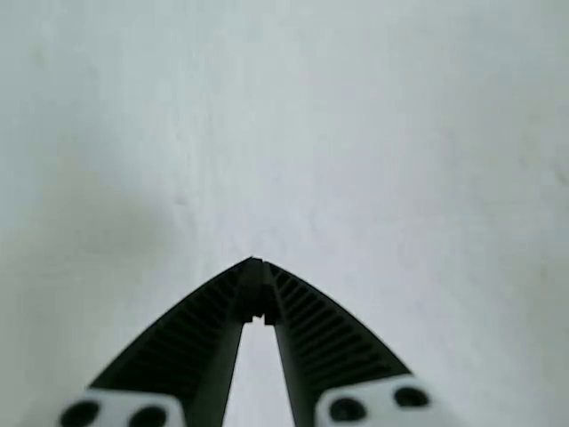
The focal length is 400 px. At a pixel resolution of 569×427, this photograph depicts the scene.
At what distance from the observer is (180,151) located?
10.06 inches

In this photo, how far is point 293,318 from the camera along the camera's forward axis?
0.103 metres

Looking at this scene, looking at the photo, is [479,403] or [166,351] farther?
[479,403]

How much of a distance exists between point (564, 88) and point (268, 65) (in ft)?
0.566

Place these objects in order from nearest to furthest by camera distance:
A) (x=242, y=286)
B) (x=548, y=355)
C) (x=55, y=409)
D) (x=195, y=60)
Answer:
(x=55, y=409), (x=242, y=286), (x=548, y=355), (x=195, y=60)

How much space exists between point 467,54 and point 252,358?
21.7 cm

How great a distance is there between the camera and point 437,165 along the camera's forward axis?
231 millimetres

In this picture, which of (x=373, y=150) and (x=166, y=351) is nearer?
(x=166, y=351)

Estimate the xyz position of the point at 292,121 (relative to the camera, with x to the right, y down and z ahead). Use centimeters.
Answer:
(0.6, -5.7, 24.7)

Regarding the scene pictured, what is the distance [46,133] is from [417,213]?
245 mm

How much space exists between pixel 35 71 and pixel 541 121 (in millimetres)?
326

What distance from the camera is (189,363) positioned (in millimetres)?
88

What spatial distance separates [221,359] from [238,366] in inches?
5.92

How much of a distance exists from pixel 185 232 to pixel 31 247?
10.5 cm

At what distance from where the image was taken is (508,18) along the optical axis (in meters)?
0.235

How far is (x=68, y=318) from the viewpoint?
25.3cm

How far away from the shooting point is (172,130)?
0.258 m

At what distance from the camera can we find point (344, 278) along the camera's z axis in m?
0.231

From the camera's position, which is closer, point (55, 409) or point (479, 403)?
point (55, 409)

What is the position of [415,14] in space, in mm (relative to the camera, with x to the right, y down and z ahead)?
(80, -121, 244)

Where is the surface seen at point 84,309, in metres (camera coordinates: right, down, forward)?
(-0.125, 0.059, 0.252)

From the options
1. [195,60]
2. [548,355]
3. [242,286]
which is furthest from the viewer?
[195,60]

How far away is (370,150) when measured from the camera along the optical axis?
238 mm
